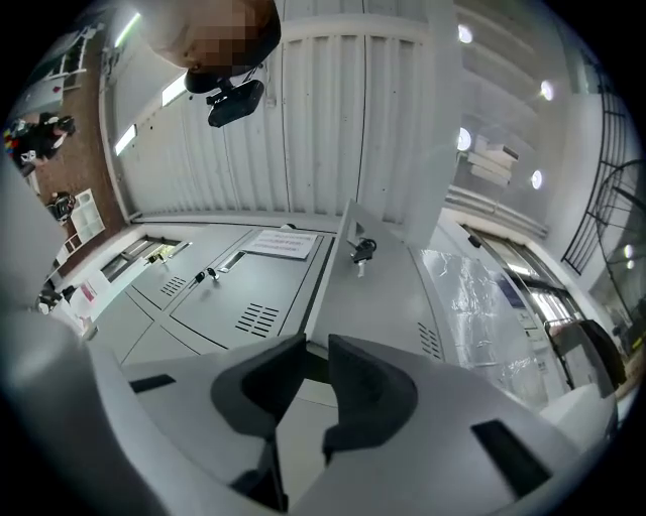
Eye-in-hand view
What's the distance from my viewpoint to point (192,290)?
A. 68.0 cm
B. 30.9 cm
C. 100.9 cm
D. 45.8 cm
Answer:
B
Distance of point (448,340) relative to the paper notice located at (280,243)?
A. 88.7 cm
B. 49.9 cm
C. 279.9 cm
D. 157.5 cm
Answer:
B
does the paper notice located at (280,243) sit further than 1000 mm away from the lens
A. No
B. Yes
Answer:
A
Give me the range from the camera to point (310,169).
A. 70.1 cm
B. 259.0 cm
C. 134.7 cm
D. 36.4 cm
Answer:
C
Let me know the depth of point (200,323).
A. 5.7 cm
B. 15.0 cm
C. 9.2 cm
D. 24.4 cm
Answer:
D
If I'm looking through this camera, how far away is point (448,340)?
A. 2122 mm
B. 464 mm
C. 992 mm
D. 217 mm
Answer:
D
